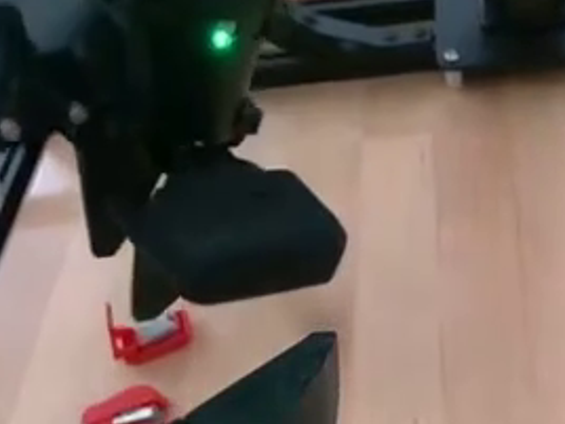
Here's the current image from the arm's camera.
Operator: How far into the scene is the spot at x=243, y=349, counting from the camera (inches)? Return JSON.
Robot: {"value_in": 15.0}
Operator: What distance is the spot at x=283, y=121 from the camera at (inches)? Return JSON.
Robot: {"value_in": 18.9}
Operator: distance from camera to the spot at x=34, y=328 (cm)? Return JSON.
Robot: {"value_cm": 43.5}
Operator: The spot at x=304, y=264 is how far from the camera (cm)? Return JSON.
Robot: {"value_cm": 23.6}
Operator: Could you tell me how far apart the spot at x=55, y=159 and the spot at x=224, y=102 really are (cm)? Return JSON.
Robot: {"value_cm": 28.9}
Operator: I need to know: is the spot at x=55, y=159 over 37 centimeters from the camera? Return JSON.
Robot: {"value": true}
